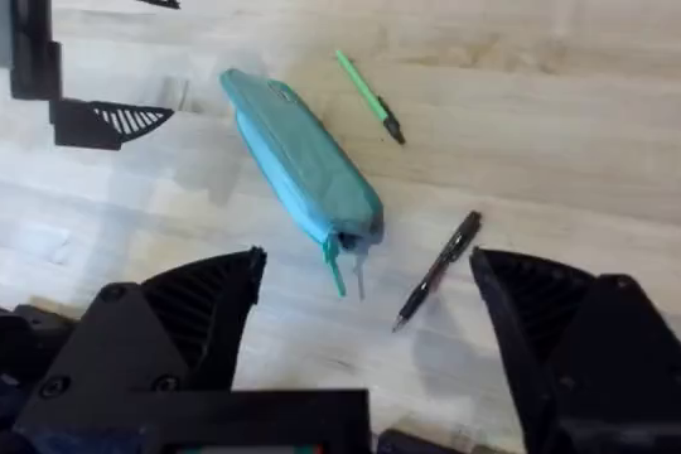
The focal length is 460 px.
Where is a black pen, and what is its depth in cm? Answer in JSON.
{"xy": [454, 247], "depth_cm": 45.4}
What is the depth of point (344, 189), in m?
0.453
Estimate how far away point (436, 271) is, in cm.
45.6
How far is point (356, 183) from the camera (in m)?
0.471
